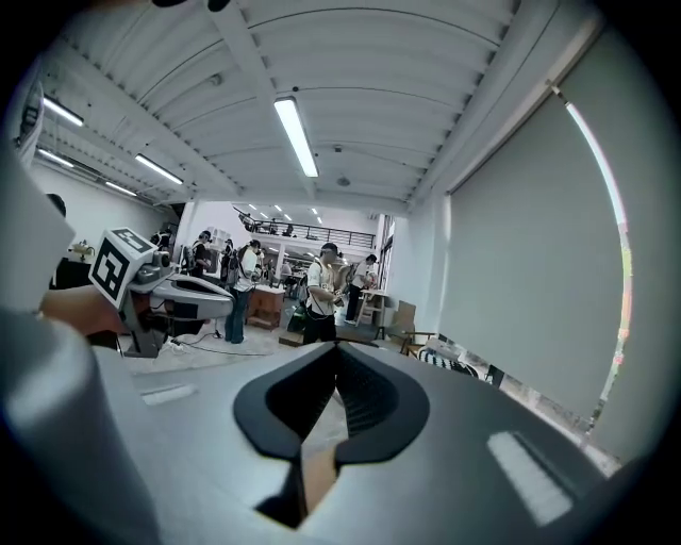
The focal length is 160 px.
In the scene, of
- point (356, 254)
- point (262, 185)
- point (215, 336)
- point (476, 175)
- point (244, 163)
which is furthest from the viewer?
point (356, 254)

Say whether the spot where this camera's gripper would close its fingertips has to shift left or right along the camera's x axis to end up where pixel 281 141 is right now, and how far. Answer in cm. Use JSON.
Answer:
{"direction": "left", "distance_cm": 82.0}

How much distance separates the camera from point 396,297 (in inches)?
124.58

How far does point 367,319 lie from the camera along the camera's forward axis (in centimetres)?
359.3

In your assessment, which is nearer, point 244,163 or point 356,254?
point 244,163

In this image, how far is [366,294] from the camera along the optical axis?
10.675 ft

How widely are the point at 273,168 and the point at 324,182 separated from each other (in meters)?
0.958

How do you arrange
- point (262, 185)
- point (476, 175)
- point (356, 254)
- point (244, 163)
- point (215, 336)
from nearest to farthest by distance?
1. point (476, 175)
2. point (215, 336)
3. point (244, 163)
4. point (262, 185)
5. point (356, 254)

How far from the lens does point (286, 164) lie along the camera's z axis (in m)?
2.378

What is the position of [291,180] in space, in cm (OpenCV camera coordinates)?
(-97.9, -173.0, 287.7)

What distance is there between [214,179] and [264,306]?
113.02 inches

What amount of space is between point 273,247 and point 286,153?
332.9cm

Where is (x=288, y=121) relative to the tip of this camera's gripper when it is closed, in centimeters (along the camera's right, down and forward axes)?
(-49.6, -147.3, 109.7)

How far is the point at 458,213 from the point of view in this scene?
5.462 feet

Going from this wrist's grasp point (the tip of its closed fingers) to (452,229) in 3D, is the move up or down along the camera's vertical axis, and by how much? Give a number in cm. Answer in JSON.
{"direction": "up", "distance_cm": 54.5}

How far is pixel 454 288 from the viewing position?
1.593 meters

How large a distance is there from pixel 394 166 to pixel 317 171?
111.3 cm

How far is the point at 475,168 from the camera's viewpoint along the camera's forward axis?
1262 mm

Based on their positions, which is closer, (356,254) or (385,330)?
(385,330)

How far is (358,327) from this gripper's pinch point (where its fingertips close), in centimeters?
333.4

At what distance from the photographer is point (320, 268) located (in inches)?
74.49

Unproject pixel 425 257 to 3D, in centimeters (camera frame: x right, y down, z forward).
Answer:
(118.6, -15.7, 211.5)

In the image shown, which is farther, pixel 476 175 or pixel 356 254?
pixel 356 254

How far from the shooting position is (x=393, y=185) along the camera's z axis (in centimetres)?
255.8

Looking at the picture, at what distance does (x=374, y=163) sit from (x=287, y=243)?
139.83 inches

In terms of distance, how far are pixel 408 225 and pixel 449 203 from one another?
4.017 ft

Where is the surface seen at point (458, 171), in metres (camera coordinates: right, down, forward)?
(1.334, -1.096, 1.433)
